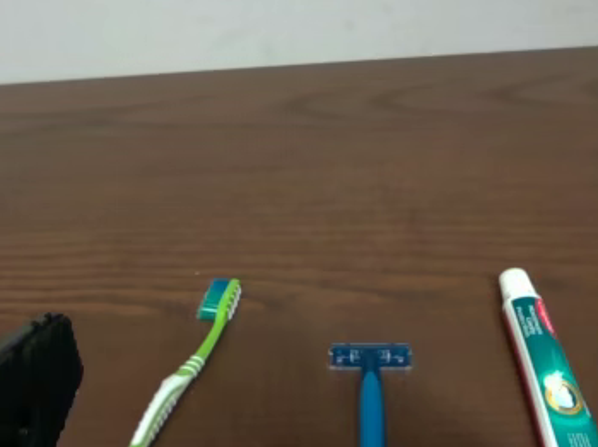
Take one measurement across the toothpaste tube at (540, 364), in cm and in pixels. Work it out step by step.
Actual size ≈ 2.1 cm
Endpoints: (521, 373), (564, 355)
Size in pixels = √((564 - 521)² + (373 - 355)²) = 47 px
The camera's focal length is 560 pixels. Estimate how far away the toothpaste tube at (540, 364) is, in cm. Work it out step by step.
Depth = focal length × actual size / size in pixels = 560 × 2.1 / 47 = 25.0 cm
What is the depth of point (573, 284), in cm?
32.0
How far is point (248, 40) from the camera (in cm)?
60.2
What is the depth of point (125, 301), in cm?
33.2
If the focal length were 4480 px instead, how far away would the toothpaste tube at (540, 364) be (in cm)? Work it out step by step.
Depth = focal length × actual size / size in pixels = 4480 × 2.1 / 47 = 200.2 cm
